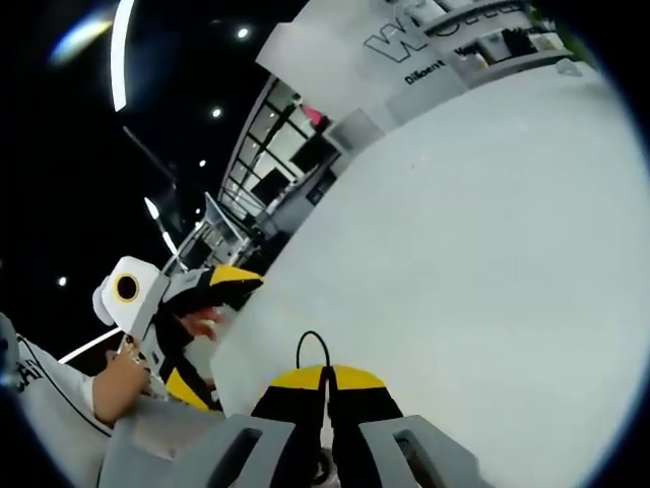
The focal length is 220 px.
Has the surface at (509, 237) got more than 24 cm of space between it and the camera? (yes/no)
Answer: no
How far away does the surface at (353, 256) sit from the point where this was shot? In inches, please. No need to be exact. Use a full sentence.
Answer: The z-distance from the camera to the surface at (353, 256) is 13 in.
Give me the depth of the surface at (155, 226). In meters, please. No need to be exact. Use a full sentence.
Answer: From the lens, the surface at (155, 226) is about 3.53 m away.
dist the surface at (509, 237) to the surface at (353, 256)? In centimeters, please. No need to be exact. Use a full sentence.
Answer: In the real scene, the surface at (509, 237) and the surface at (353, 256) are separated by 23 cm, point to point.
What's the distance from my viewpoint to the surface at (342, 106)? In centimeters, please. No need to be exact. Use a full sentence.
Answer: The camera is separated from the surface at (342, 106) by 193 cm.
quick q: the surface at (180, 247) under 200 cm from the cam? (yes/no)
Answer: no
